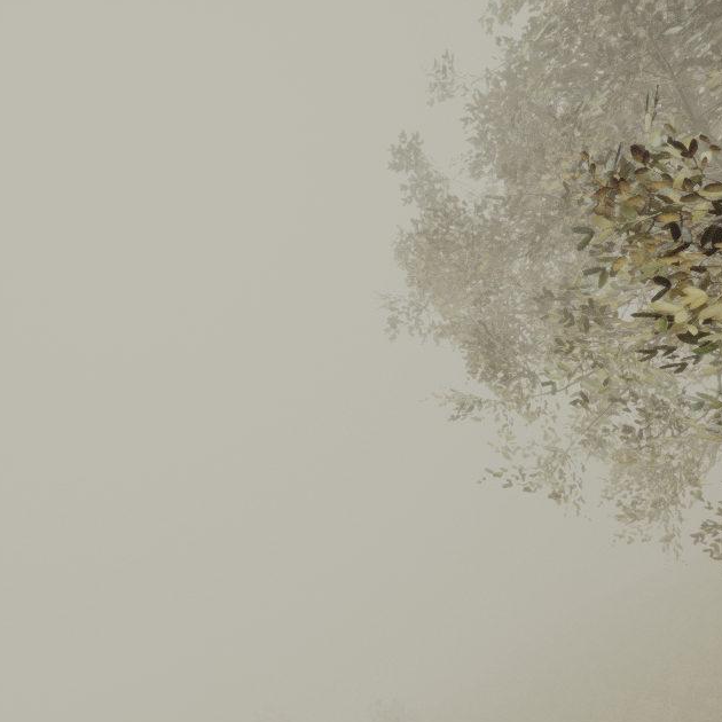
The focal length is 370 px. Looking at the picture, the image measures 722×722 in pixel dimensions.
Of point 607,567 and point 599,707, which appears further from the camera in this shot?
point 607,567

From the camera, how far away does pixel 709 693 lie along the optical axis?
13.6 metres

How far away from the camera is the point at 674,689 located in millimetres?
14876

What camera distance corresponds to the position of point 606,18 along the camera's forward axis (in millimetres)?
5374

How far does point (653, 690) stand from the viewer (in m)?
15.6

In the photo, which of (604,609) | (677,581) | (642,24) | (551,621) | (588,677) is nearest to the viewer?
(642,24)

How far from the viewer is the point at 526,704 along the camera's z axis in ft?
75.8

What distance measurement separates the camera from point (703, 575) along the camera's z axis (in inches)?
1087

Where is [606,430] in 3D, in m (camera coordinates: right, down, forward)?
(3.47, 0.97, 5.16)

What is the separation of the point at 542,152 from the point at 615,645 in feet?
104

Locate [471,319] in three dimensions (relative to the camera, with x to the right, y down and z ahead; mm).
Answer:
(2106, -801, 6939)

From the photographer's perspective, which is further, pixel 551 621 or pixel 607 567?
pixel 607 567

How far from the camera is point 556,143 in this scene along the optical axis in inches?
187

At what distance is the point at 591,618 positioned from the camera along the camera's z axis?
34.2 metres

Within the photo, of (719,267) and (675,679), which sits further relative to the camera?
(675,679)

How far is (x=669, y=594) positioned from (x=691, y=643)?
35.6ft

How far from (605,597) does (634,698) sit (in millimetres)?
29197

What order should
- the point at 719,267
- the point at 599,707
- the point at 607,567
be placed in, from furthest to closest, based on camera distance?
the point at 607,567 → the point at 599,707 → the point at 719,267
